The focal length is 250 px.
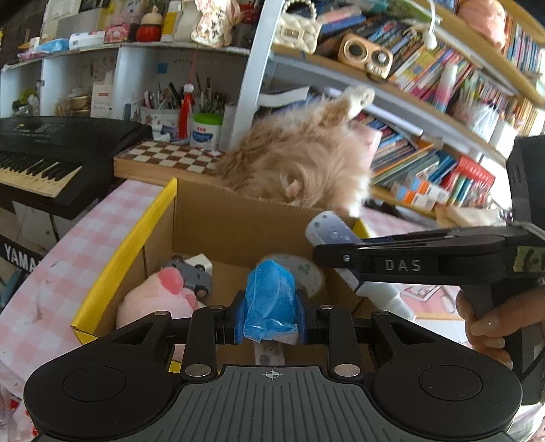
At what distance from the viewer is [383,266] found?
0.389ft

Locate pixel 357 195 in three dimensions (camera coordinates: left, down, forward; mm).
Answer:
(-132, -61, 387)

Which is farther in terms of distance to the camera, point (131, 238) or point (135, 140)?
point (135, 140)

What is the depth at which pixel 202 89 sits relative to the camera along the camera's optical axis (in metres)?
0.690

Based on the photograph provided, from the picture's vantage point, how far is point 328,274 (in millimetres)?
342

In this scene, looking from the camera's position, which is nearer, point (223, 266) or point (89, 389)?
point (89, 389)

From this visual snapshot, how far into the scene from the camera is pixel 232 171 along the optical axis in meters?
0.422

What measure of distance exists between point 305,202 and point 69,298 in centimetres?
34.0

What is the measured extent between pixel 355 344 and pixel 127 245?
17.7cm

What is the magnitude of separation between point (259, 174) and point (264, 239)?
11.4 cm

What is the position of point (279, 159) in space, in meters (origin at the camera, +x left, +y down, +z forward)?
(-0.007, -0.110, 0.365)

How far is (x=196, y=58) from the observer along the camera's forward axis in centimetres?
68.4

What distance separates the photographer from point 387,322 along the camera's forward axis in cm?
8.5

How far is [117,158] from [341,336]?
1.775 ft

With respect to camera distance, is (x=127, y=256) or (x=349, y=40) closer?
(x=127, y=256)

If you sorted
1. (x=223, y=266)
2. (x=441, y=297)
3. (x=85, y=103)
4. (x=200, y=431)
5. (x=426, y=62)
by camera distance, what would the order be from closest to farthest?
(x=200, y=431) < (x=223, y=266) < (x=441, y=297) < (x=426, y=62) < (x=85, y=103)

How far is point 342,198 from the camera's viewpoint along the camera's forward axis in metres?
0.366

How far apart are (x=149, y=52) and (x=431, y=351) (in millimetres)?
957

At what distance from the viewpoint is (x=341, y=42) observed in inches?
17.43

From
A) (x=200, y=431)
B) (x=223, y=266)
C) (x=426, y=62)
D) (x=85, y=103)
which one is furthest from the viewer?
(x=85, y=103)

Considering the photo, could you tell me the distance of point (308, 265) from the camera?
0.334 metres

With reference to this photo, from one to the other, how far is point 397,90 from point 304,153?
0.373 metres

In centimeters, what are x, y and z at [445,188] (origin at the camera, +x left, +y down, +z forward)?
(-55.1, -14.7, 67.4)
